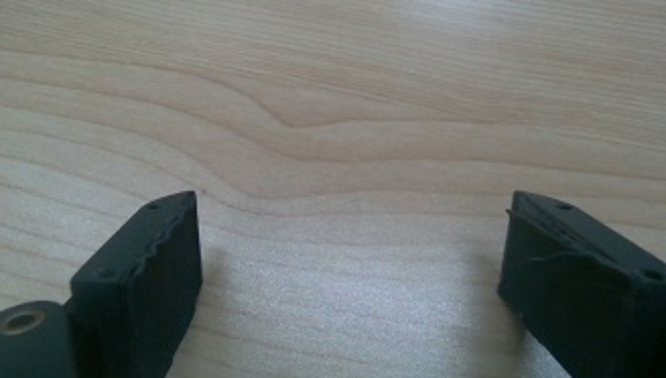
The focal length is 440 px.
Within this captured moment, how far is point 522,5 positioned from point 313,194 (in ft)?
0.347

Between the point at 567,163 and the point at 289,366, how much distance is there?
93 mm

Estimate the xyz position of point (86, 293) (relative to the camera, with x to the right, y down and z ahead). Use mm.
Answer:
(-35, 15, 60)

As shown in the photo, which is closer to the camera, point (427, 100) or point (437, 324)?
point (437, 324)

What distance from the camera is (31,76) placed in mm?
135

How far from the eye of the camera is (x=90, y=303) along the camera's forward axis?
6.0 cm

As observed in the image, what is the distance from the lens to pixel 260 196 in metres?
0.117

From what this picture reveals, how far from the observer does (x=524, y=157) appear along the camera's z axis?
0.414 ft

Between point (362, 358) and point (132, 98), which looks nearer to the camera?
point (362, 358)

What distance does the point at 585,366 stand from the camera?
70 millimetres

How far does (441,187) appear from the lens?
0.395ft

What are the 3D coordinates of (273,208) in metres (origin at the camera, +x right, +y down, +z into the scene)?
(-0.016, 0.005, 0.115)

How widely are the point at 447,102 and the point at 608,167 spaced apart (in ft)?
0.156

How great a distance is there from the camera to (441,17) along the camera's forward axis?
15.4 cm

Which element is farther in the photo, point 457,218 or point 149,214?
point 457,218

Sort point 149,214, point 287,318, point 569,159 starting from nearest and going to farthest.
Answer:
point 149,214 < point 287,318 < point 569,159

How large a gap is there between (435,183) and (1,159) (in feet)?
0.397

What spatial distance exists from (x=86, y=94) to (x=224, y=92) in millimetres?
42

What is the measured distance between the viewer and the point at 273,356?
0.097 metres

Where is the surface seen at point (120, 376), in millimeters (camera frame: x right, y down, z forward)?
(-31, 28, 63)

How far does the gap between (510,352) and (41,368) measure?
90 mm

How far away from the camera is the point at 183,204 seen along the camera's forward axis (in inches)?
3.33

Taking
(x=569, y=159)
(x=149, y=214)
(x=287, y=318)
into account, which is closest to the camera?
(x=149, y=214)
